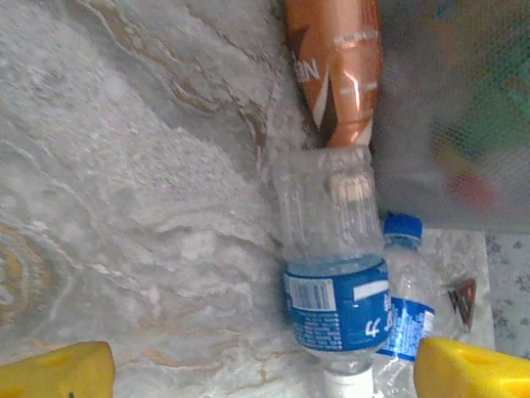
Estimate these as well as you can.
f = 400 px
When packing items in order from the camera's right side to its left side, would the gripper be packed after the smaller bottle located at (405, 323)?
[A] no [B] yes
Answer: B
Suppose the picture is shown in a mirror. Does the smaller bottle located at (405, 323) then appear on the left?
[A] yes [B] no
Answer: A
